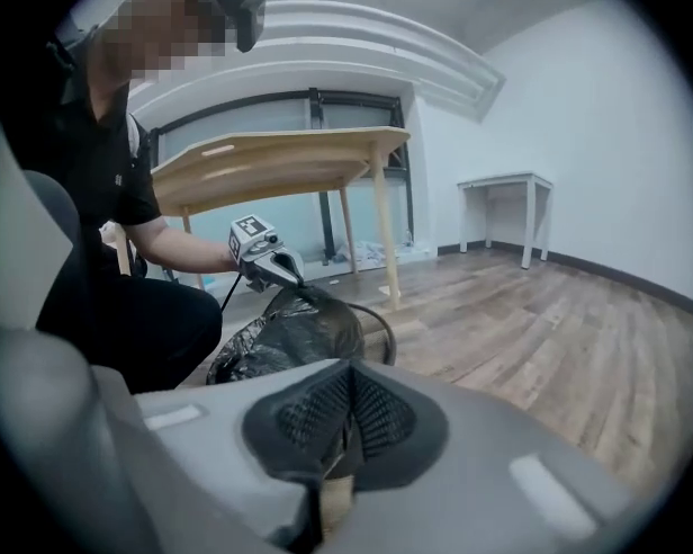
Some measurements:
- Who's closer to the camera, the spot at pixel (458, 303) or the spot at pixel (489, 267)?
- the spot at pixel (458, 303)
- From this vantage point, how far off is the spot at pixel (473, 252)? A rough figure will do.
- 1.7 m
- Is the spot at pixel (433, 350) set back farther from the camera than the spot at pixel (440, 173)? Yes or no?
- no
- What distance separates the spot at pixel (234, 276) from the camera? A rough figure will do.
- 1.4 m
